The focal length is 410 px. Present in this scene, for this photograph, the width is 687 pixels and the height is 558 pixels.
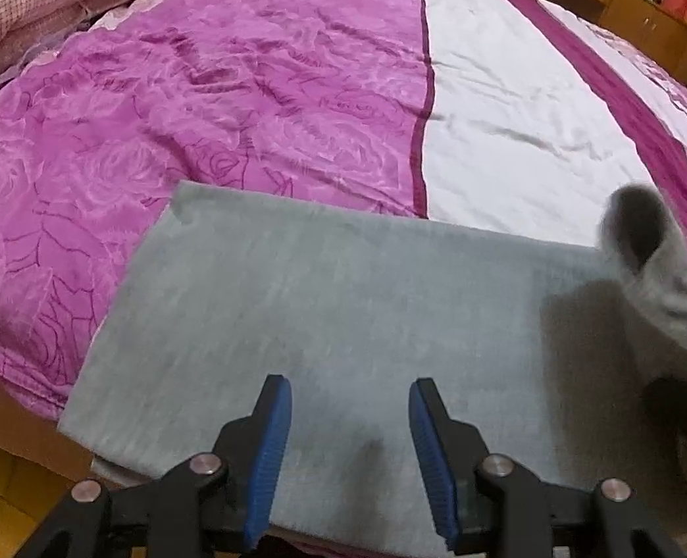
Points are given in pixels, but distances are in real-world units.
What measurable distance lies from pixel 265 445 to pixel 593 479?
16.0cm

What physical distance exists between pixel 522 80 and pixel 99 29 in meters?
0.53

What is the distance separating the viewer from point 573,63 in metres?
0.58

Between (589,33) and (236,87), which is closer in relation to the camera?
(236,87)

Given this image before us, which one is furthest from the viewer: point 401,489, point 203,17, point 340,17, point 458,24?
point 458,24

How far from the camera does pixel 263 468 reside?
8.0 cm

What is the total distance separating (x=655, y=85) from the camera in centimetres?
70.9

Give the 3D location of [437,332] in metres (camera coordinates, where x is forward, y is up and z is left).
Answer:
(0.177, -0.024, -0.042)

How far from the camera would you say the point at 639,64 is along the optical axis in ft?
2.84

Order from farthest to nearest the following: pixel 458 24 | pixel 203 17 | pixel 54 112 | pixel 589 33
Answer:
pixel 589 33
pixel 458 24
pixel 203 17
pixel 54 112

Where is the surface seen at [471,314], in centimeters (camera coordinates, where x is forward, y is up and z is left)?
(18.7, -1.7, -6.2)

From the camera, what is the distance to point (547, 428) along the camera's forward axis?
0.16 m

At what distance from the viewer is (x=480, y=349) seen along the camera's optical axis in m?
0.18

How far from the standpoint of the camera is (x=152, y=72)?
0.30 meters

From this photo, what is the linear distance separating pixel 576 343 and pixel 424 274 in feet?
0.31

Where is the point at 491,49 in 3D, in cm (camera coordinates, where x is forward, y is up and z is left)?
(49.5, 33.9, -21.8)

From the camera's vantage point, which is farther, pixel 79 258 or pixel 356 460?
pixel 79 258

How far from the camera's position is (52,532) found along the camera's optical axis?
0.161 ft

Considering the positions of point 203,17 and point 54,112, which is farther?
point 203,17

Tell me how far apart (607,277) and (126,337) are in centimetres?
27.4

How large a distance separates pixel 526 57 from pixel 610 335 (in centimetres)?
51.0

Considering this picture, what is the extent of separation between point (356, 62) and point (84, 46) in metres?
0.30

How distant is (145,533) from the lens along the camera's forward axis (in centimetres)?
6.1
